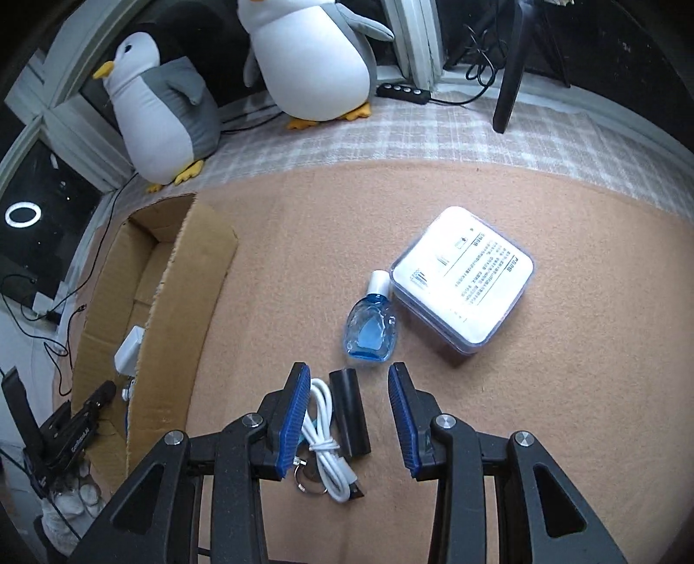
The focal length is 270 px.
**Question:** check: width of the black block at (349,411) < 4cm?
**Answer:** Yes.

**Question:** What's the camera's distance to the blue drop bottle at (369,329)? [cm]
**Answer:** Approx. 15.7cm.

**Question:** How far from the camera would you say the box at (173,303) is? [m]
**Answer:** Approx. 0.160m.

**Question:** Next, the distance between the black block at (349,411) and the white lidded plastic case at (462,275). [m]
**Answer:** Approx. 0.099m.

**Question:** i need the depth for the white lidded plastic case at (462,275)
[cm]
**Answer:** Approx. 13.9cm.

